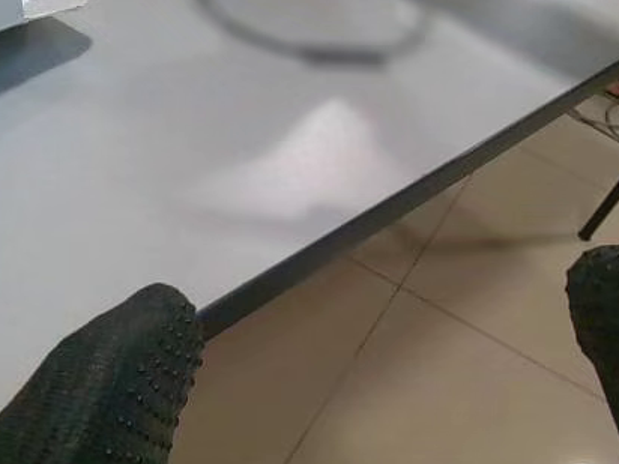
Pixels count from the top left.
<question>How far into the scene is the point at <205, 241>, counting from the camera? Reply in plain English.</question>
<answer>Roughly 17.6cm from the viewpoint.</answer>
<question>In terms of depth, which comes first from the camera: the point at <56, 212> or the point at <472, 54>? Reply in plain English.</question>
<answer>The point at <56, 212> is in front.</answer>
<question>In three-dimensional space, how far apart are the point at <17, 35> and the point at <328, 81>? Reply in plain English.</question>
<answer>My estimate is 10.9cm.</answer>
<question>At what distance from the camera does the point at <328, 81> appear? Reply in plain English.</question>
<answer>It's 23.3cm away.</answer>
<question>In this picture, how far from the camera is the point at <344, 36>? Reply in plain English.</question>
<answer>Estimated at 25.4cm.</answer>
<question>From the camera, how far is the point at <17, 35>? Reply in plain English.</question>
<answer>Somewhere near 21.5cm.</answer>
